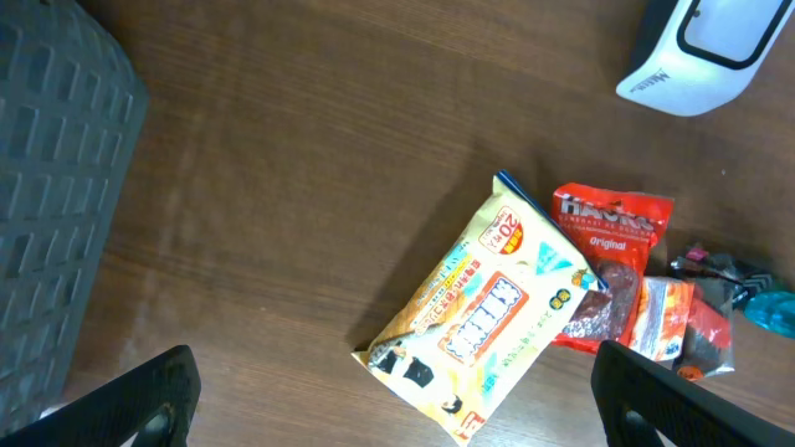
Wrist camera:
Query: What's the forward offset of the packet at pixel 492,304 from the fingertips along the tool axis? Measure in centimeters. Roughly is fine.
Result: Looks like 21 cm.
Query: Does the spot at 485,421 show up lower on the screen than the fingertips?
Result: Yes.
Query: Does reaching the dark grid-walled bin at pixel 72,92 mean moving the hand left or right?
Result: Left, as far as I can tell.
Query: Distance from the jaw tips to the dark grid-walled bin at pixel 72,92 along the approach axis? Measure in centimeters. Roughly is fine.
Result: Looks like 18 cm.
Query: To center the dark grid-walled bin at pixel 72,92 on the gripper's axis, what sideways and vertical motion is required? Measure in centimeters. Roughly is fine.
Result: Go 19 cm to the left and 4 cm up.
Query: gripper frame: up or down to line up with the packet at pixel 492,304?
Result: In gripper coordinates, pointing straight at the packet at pixel 492,304 requires the gripper to move down.
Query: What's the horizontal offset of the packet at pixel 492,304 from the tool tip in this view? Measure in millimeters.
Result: 81 mm to the right or so.
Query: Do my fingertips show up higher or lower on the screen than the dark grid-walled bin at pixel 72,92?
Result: In the photo, the fingertips appear lower than the dark grid-walled bin at pixel 72,92.
